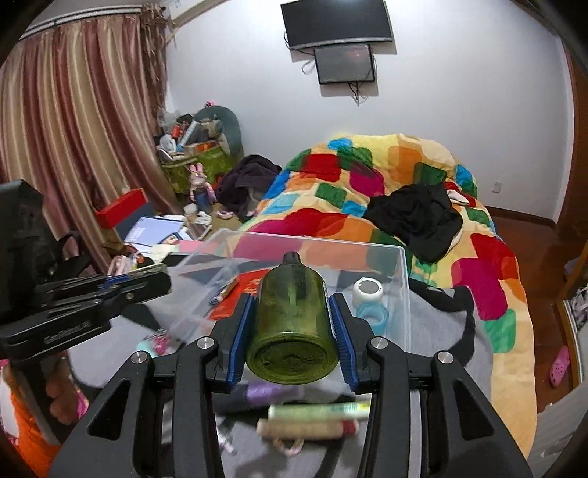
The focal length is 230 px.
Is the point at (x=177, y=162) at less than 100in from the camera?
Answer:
Yes
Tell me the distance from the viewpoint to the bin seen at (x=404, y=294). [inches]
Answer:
About 7.2in
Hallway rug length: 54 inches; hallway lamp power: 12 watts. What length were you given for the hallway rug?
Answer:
54 inches
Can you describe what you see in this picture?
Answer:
A black gripper with blue pads holds a dark green bottle in front of a clear plastic bin on a bed, in a room with a colourful patchwork-patterned cover, striped curtains and a screen on the wall.
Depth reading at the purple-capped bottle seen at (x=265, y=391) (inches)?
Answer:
About 6.2in
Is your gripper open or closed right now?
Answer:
Closed around a bottle
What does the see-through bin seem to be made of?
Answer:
Clear plastic
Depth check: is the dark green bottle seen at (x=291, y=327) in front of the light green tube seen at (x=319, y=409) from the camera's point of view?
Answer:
Yes
